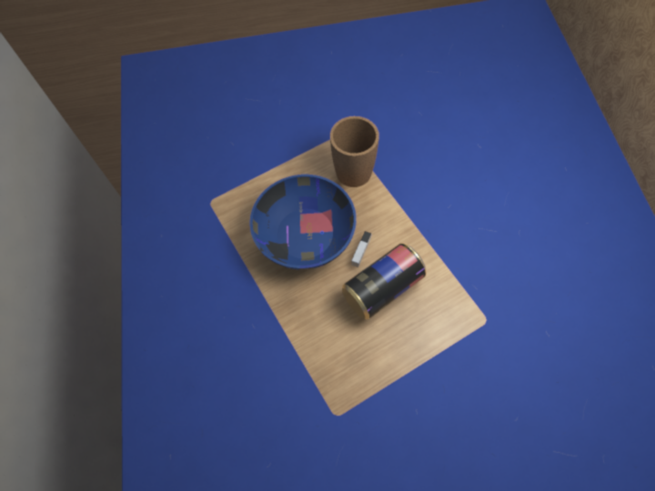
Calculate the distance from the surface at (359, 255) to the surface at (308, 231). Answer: 10.1cm.
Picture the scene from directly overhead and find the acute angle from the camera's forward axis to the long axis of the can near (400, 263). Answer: 57°.
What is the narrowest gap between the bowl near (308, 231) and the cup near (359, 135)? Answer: 2.7cm.
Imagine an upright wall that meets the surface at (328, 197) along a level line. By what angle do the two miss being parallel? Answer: 38°.
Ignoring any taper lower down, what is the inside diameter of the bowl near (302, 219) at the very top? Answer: 16.4cm.
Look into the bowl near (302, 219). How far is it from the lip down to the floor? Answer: 4.9cm.
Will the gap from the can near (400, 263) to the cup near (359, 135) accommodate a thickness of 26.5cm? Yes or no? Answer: No.
